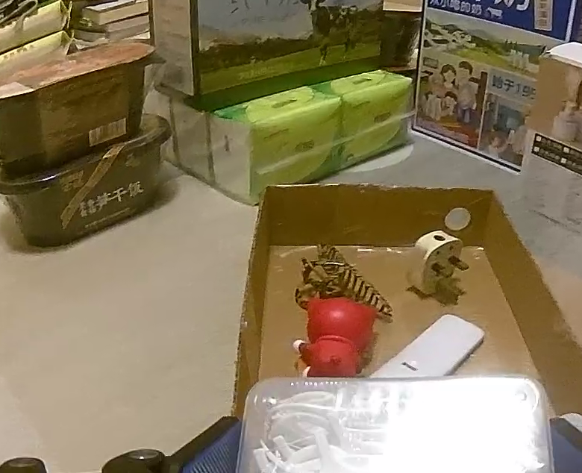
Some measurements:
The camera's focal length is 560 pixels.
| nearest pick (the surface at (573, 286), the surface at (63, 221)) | The surface at (573, 286) |
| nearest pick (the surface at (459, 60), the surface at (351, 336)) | The surface at (351, 336) |
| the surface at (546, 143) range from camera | 54.3 cm |
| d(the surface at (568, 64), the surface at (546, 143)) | 9.2 cm |
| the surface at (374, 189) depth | 49.4 cm |
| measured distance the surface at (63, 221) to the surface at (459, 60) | 51.2 cm |
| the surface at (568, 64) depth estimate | 49.1 cm |
